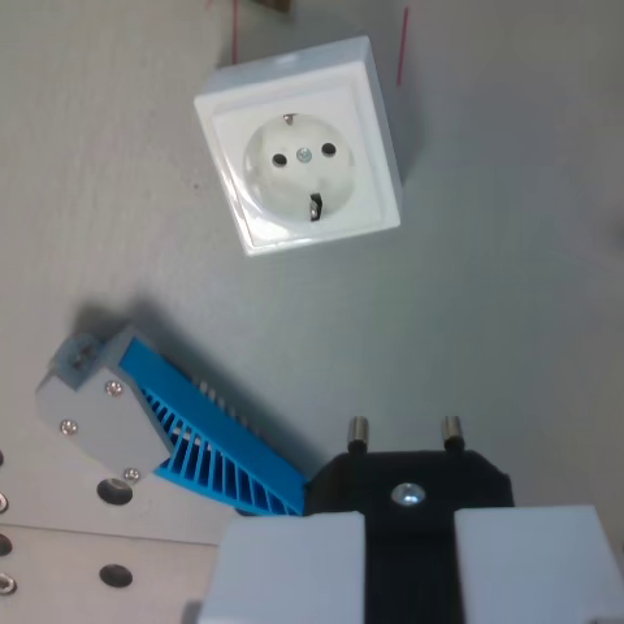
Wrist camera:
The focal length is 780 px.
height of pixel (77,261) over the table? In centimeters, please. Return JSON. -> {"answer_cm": 0.0}
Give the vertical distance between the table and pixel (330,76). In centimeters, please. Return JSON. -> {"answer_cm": 4.9}
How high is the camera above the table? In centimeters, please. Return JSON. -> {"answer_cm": 32.2}
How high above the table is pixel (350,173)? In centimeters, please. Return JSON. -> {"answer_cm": 4.5}
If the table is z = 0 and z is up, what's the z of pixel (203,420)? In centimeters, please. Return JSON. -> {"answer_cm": 2.7}
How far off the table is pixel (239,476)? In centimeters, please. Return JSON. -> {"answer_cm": 3.0}
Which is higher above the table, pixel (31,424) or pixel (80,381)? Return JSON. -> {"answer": "pixel (80,381)"}
